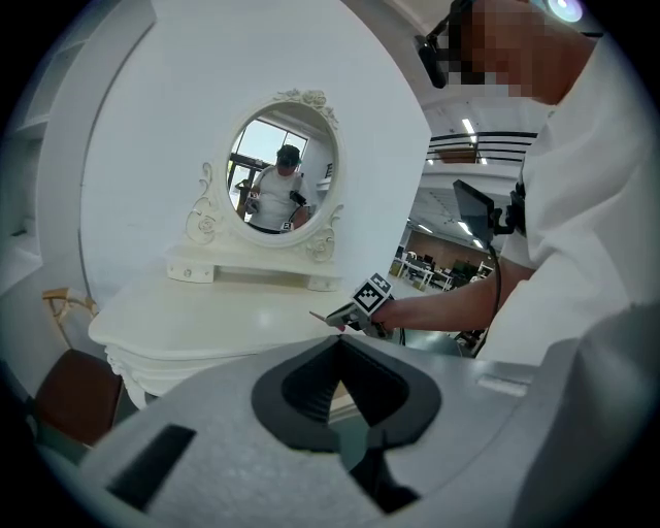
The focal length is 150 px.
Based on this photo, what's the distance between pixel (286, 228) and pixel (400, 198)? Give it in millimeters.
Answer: 795mm
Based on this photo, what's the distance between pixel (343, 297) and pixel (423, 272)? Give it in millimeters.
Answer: 5645mm
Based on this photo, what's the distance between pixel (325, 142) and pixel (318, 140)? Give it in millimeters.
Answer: 38mm
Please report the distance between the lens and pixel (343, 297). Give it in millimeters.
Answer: 757mm
